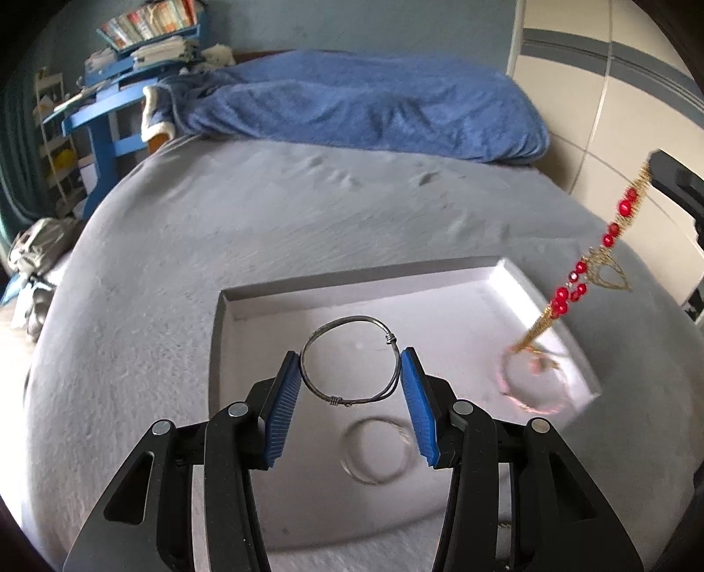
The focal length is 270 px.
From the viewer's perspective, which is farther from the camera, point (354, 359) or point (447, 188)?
point (447, 188)

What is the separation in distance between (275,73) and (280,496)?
3.686ft

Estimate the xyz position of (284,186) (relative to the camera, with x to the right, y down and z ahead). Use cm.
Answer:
(-11.4, -17.6, 42.4)

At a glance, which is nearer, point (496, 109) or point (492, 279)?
point (492, 279)

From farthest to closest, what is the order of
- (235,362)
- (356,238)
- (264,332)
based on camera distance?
(356,238), (264,332), (235,362)

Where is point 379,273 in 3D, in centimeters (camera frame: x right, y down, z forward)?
(2.4, -1.6, 23.6)

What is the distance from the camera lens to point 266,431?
7.0cm

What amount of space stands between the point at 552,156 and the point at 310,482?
5.942ft

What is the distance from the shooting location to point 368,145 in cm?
71.5

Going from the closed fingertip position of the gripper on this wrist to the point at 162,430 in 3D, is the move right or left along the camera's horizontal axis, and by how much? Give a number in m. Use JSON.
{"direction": "left", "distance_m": 0.058}

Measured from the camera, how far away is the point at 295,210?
1.204 ft

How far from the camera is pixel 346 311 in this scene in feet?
0.79

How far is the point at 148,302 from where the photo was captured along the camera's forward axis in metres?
0.22

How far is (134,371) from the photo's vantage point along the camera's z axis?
0.544 feet

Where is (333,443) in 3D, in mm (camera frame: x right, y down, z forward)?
(-12, 100, 157)

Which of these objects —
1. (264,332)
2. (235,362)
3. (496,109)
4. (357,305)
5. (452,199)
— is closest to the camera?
(235,362)

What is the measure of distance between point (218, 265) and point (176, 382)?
0.14 meters

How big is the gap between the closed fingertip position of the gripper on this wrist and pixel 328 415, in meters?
0.07

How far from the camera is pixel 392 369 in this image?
0.669 ft

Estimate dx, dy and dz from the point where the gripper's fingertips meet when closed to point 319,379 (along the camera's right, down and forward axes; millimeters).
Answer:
(-24, 31, 62)

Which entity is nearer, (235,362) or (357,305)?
(235,362)

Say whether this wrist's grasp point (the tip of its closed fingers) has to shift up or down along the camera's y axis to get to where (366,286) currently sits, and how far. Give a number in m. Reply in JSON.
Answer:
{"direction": "up", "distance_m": 0.038}

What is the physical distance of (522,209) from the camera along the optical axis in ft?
1.61

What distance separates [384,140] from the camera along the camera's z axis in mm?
716

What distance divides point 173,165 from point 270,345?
0.51 metres

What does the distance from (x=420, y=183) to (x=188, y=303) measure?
44.3cm

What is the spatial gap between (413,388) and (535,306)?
0.22 meters
